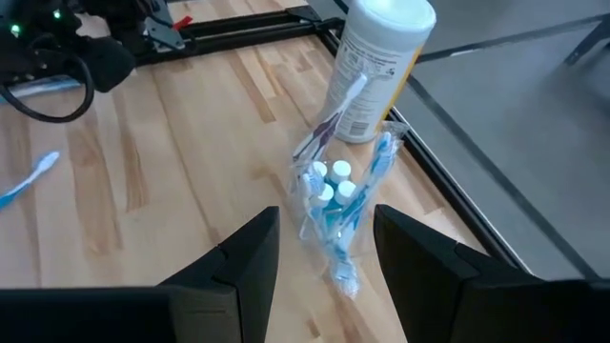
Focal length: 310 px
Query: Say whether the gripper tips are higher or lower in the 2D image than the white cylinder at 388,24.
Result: The gripper tips are lower in the 2D image.
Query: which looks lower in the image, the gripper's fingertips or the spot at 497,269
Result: The spot at 497,269 is lower in the image.
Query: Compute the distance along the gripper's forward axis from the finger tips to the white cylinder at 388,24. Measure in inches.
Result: I'd say 11.7 inches.
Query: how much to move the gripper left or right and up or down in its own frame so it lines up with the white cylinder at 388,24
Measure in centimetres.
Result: Move 8.7 centimetres to the right and 8.7 centimetres up.
